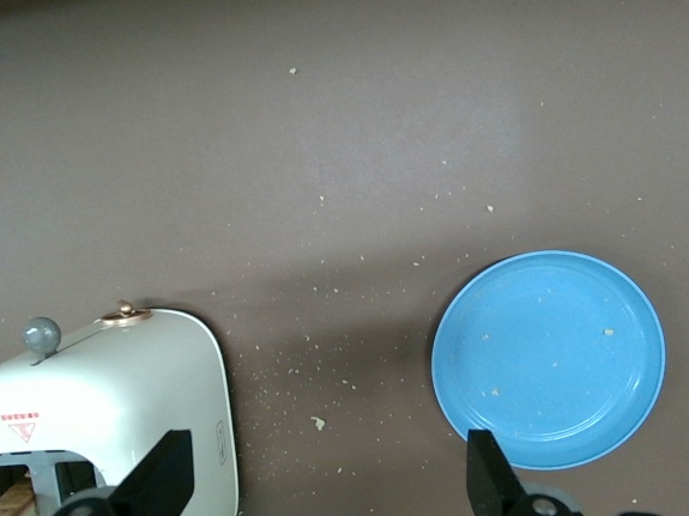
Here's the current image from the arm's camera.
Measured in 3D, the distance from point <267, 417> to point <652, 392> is 35 centimetres.
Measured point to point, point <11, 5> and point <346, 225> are 35 centimetres apart.
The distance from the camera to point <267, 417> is 44 centimetres.
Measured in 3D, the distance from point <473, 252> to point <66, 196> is 37 centimetres.
